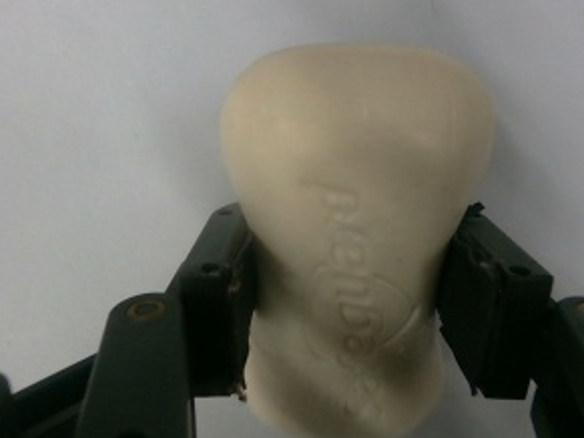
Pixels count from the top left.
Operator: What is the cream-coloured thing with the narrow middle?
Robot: It looks like a bar of soap.
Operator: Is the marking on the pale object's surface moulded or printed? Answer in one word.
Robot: Moulded
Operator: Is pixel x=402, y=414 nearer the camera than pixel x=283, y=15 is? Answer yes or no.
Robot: yes
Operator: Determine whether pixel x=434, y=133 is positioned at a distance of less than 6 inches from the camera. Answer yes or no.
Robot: yes
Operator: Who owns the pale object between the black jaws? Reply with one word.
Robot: Unknown
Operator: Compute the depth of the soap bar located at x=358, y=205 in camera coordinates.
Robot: 2.6 inches
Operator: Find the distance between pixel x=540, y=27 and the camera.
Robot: 4.8 inches
